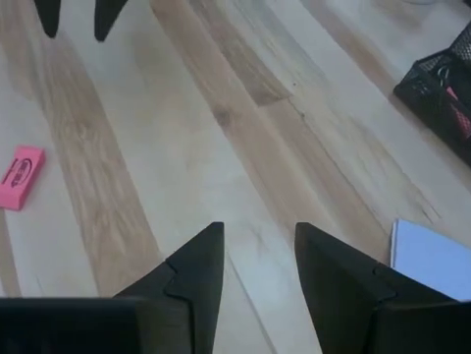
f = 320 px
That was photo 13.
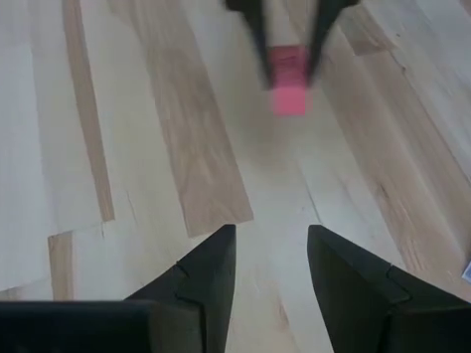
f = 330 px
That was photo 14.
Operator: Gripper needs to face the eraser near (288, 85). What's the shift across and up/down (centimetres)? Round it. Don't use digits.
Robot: right: two centimetres; up: four centimetres
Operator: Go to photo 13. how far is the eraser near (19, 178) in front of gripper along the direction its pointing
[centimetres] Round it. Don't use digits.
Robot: twelve centimetres
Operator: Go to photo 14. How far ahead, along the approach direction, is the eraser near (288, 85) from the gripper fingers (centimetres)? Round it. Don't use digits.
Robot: nine centimetres
